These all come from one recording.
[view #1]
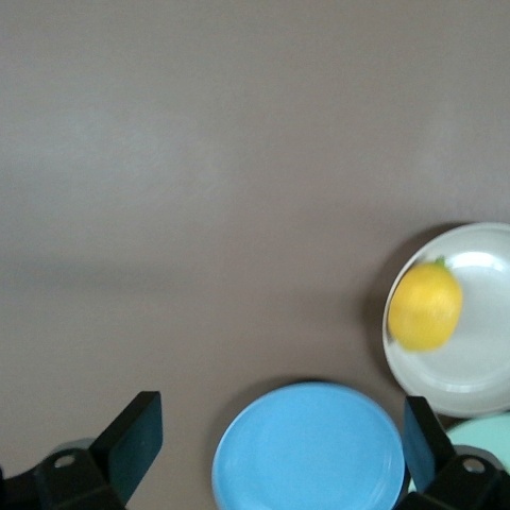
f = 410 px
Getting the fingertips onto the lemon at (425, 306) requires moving 113 mm right, 3 mm up and 203 mm forward.
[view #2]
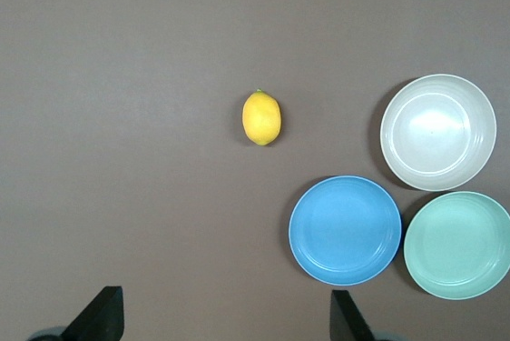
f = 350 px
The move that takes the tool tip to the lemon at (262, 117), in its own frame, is 30 mm right, 116 mm up and 405 mm forward.
